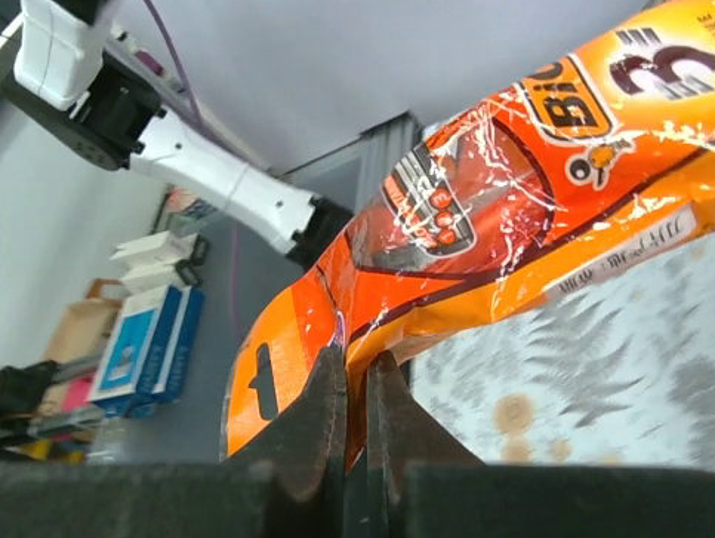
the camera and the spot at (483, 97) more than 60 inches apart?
no
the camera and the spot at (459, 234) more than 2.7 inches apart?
yes
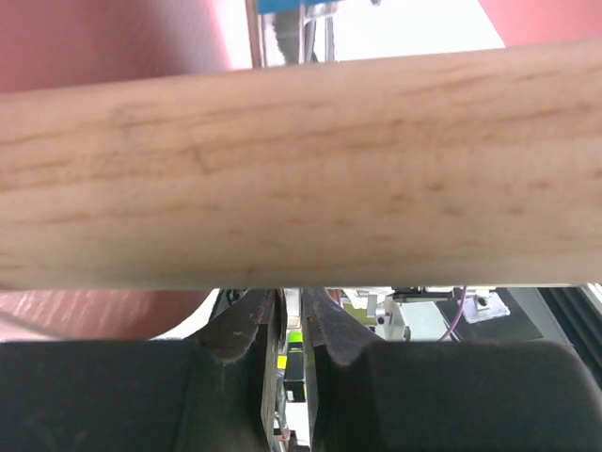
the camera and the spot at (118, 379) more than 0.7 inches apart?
yes
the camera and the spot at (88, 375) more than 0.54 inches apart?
yes
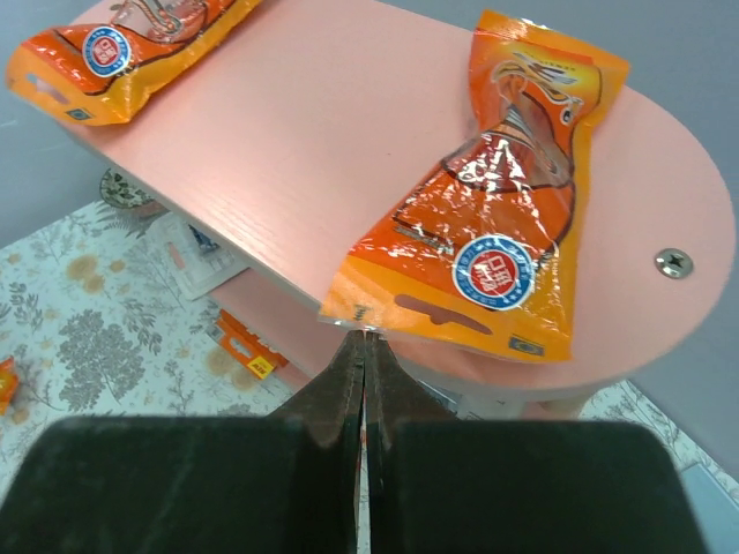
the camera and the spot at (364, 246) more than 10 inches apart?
no
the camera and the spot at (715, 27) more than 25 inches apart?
no
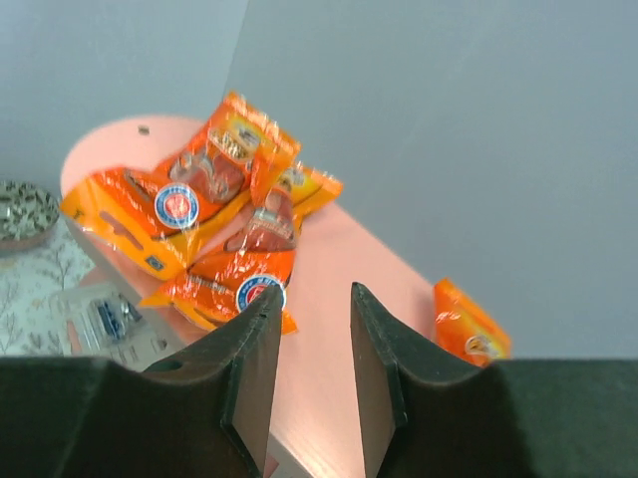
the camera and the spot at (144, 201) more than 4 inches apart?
yes
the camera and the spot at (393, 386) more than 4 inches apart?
no
